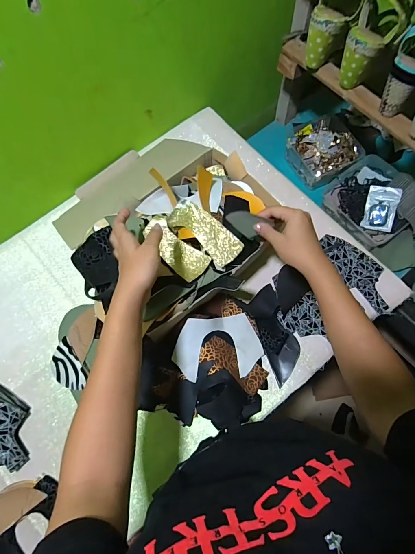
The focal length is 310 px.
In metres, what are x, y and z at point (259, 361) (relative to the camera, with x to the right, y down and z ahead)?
(0.097, 0.158, 0.559)

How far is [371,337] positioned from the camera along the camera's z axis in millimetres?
365

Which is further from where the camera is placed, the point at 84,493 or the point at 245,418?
the point at 245,418

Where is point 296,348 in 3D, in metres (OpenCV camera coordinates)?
(0.168, 0.135, 0.565)

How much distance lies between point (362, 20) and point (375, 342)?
56.7 cm

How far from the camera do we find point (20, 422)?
529mm

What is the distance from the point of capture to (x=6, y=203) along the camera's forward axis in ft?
2.074

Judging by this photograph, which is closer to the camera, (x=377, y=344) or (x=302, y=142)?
(x=377, y=344)

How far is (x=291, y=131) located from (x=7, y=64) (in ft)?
2.277

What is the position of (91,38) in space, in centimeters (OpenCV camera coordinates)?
(-17.4, -35.9, 51.6)

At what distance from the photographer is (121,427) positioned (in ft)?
1.037

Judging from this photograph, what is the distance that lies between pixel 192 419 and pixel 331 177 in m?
0.668

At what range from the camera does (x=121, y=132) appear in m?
0.693

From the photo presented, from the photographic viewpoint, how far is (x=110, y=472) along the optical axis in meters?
0.292

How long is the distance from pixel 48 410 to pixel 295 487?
0.492 meters

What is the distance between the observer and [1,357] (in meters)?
0.581

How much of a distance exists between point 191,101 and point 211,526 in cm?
77.6

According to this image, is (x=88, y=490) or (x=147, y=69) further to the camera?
(x=147, y=69)

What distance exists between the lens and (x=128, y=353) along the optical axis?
347 millimetres

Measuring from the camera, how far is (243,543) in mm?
173

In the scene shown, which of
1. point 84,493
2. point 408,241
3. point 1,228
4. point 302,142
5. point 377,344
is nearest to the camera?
point 84,493

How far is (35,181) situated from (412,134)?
707 mm

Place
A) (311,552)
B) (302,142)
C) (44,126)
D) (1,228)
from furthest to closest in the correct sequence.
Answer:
(302,142) > (1,228) > (44,126) > (311,552)
